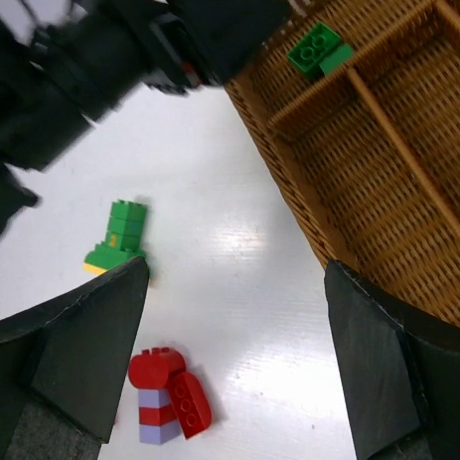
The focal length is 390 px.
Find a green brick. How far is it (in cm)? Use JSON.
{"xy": [321, 40], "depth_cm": 38.3}
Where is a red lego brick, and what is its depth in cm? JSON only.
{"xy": [191, 404], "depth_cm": 42.1}
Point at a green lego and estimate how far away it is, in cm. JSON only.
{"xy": [119, 246], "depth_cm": 49.1}
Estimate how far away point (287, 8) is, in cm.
26.4
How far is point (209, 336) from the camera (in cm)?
44.5
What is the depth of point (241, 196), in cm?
44.7
